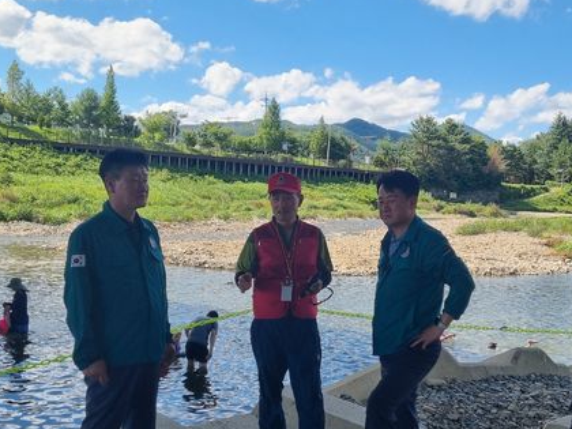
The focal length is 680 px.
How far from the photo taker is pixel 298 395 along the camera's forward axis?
14.3 feet

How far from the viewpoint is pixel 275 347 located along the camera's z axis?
4.40 metres

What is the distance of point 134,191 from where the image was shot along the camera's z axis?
3.73 meters

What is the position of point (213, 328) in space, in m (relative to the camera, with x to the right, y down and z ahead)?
(-1.25, 2.00, 11.82)

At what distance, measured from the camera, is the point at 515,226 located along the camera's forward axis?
151 ft

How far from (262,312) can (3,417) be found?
552cm

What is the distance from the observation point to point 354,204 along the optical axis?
6341cm

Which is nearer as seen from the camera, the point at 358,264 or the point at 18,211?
the point at 358,264

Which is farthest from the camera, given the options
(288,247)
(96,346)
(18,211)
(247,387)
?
(18,211)

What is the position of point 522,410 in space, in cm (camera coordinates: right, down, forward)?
(247, 205, 686)

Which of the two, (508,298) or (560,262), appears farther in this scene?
(560,262)

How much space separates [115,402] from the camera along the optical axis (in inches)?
143

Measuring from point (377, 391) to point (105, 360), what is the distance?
145 centimetres

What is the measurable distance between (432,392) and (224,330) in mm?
7718

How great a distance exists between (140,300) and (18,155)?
201 ft

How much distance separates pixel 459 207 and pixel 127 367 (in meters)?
65.9

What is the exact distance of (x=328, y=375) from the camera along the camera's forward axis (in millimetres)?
11303

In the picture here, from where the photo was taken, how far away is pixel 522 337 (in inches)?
604

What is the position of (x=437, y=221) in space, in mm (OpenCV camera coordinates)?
(12634, 585, 55516)

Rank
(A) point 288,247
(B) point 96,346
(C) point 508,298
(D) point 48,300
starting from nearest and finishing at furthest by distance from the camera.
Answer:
(B) point 96,346 < (A) point 288,247 < (D) point 48,300 < (C) point 508,298

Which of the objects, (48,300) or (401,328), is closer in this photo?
(401,328)

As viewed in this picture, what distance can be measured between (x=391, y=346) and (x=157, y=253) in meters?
1.42

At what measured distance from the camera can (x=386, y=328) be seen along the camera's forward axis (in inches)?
144
